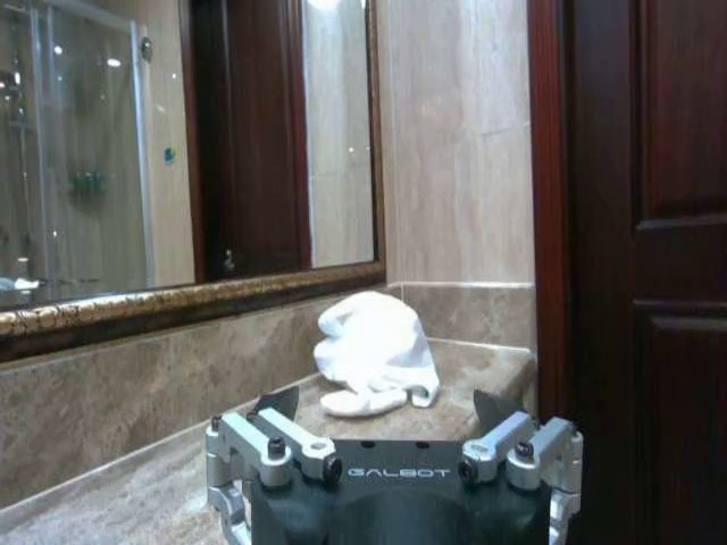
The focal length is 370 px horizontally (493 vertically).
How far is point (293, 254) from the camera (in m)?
1.405
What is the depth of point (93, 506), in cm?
41.8
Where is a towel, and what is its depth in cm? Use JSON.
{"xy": [376, 352], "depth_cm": 68.5}
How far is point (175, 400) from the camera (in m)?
0.559
